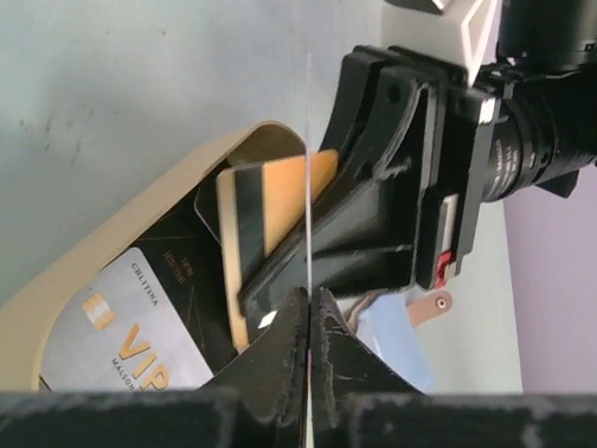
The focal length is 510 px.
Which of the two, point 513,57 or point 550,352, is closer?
point 513,57

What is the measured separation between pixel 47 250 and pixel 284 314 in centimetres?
11.5

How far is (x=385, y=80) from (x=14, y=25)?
14.2 centimetres

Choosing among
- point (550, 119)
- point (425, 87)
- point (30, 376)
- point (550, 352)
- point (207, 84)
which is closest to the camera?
point (30, 376)

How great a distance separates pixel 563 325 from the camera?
0.85 m

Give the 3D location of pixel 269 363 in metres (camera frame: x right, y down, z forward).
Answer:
(-0.005, 0.024, 0.088)

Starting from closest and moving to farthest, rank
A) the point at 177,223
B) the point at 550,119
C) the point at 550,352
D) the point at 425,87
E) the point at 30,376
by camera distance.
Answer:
the point at 30,376
the point at 425,87
the point at 177,223
the point at 550,119
the point at 550,352

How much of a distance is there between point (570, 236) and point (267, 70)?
75.9 cm

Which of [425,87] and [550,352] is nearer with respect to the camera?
[425,87]

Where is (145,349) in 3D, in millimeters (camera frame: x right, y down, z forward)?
(-55, 45, 184)

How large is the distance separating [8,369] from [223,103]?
7.51 inches

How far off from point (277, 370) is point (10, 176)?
5.72 inches

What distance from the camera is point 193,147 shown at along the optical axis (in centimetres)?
26.4

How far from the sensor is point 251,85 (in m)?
0.32

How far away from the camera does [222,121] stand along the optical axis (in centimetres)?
28.7

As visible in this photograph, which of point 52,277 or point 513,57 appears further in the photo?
point 513,57

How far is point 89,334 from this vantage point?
167 mm

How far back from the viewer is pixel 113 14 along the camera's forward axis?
235 mm

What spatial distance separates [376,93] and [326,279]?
0.08 metres

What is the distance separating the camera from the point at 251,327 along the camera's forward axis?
0.722 feet

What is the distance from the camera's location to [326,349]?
0.312 feet

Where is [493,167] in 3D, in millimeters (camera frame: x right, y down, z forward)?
(87, -25, 225)

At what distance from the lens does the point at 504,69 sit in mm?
246
